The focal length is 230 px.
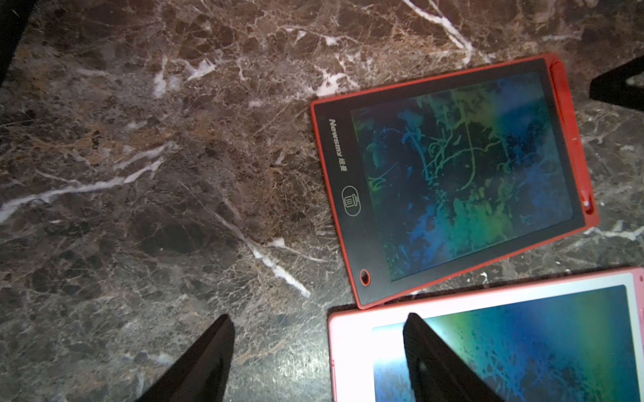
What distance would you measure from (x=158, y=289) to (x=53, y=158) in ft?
0.33

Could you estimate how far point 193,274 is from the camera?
15.1cm

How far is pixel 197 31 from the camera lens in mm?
155

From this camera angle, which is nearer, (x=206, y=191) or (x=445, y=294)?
(x=206, y=191)

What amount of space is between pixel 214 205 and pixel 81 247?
0.269 ft

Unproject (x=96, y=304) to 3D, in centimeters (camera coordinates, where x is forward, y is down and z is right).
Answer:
(14.1, 6.0, -14.0)

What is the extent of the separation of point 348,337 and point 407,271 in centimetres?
6.1

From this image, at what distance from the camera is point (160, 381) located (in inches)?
2.45

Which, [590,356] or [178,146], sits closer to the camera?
[178,146]

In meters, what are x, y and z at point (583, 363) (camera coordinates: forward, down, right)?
(0.190, 0.122, 0.210)

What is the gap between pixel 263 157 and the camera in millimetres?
160

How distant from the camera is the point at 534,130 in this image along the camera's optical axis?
7.61 inches

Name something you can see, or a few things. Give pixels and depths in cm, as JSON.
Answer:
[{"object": "pink writing tablet", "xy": [492, 352], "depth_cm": 17.8}, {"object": "red stylus", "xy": [563, 120], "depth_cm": 19.9}]

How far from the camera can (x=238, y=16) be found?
0.16 metres

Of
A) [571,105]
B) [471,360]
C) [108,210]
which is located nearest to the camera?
[108,210]

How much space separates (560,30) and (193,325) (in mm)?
372

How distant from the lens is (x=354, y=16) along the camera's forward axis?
173 millimetres

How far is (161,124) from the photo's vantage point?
15.0 centimetres
